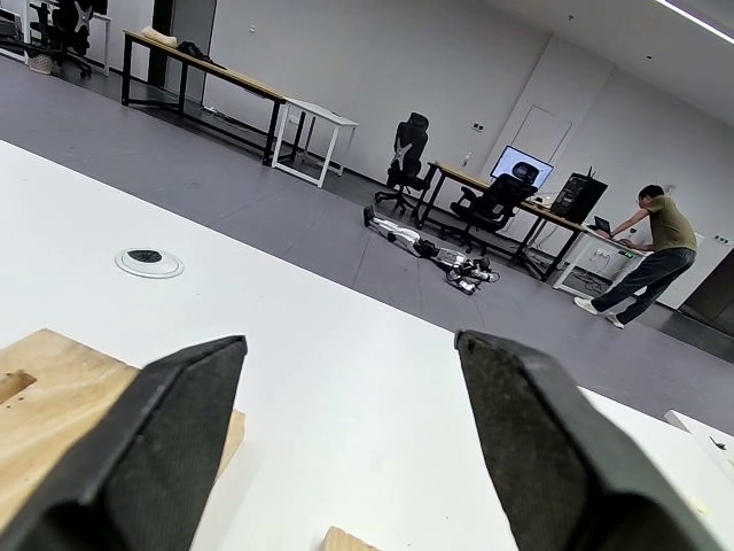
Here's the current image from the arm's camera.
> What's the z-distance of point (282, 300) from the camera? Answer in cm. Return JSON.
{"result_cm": 35.6}
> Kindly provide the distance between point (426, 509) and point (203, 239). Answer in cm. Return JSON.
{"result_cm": 34.9}
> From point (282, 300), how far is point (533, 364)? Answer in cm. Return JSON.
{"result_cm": 31.0}
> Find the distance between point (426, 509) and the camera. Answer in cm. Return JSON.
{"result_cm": 22.6}
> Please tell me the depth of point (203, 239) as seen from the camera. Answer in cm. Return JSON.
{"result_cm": 39.8}
